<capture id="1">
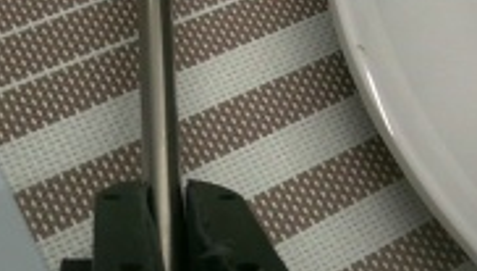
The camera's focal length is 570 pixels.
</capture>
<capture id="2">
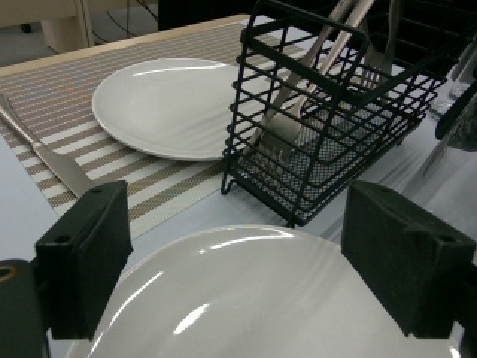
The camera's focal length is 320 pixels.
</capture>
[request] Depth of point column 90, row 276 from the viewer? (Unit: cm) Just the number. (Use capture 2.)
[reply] 6.9
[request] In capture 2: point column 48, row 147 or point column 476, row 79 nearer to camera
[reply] point column 476, row 79
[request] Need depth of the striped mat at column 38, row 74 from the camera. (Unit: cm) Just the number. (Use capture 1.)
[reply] 12.5
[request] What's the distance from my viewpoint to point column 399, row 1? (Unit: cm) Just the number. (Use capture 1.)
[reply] 15.3
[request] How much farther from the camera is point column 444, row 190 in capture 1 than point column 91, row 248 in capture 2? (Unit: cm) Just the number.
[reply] 5.4
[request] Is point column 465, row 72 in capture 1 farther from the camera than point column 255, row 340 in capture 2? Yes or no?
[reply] No
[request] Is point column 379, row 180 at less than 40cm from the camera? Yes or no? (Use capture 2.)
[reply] Yes
